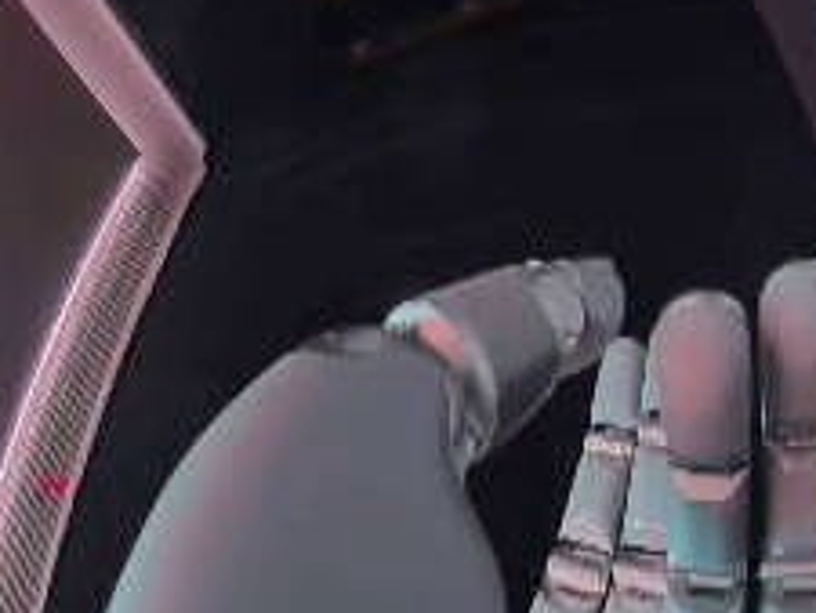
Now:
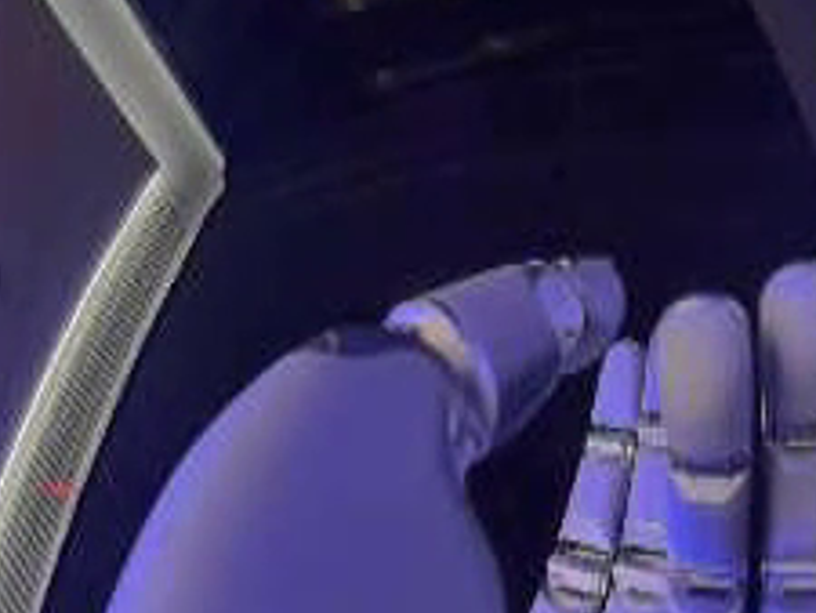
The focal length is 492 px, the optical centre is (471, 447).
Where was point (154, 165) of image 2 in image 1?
[134, 153]
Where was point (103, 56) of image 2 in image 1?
[79, 52]
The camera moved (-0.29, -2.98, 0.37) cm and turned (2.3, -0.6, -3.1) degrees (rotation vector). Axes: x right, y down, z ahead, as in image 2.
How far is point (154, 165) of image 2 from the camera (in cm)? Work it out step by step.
In image 1: (134, 153)
Lens distortion: too large to triangulate
Depth by eye ≈ 143.3 cm
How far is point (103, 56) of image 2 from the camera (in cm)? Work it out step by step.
In image 1: (79, 52)
Lens distortion: too large to triangulate
Depth by eye ≈ 120.8 cm
